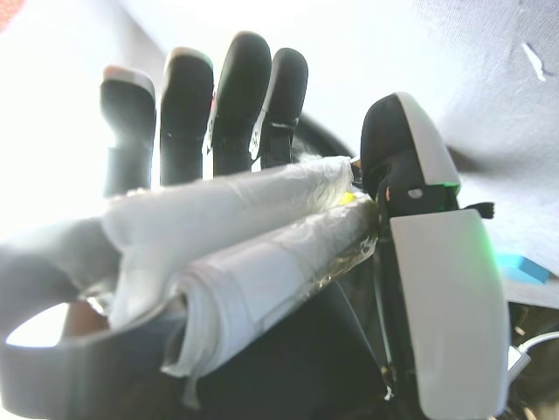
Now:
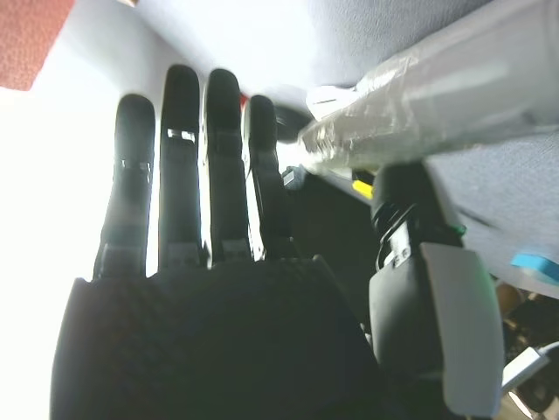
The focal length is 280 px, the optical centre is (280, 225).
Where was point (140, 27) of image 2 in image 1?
[119, 15]
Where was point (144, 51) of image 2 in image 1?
[122, 40]
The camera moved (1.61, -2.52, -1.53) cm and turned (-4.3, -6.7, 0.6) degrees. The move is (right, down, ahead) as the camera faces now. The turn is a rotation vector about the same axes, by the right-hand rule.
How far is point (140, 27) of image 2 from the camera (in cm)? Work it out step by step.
In image 1: (119, 15)
Lens distortion: too large to triangulate
Depth by eye: about 31.1 cm
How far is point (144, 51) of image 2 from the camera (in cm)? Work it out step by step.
In image 1: (122, 40)
Lens distortion: too large to triangulate
Depth by eye: about 33.6 cm
